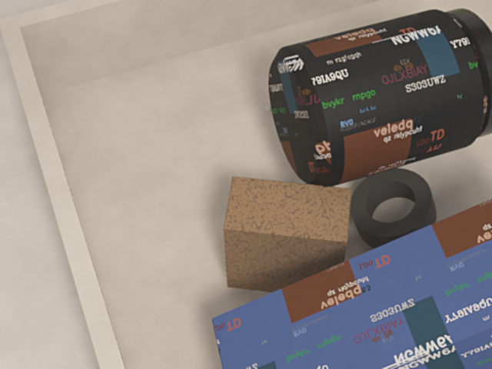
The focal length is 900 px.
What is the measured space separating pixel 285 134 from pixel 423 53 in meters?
0.098

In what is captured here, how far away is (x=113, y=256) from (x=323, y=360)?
193 millimetres

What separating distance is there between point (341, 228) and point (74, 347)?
18.3cm

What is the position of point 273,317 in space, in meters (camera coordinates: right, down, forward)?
(0.014, 0.070, 0.476)

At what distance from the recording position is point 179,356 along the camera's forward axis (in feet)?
1.809

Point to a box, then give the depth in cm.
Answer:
[283, 232], 51.3 cm

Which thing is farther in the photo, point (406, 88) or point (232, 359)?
point (406, 88)

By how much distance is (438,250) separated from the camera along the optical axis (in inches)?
18.10

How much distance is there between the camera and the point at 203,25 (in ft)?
2.198

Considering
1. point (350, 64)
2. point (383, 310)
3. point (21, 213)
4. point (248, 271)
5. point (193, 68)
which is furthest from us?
point (193, 68)

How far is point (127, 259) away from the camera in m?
0.590

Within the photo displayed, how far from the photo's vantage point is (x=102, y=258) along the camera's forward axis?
0.590 metres

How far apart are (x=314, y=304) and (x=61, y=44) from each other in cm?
28.4

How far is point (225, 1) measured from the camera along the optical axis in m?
0.658

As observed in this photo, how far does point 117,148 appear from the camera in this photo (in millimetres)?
640

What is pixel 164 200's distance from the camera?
2.018 ft

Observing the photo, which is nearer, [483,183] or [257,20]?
[483,183]

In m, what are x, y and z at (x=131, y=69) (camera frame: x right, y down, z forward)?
(-0.087, -0.087, 0.680)
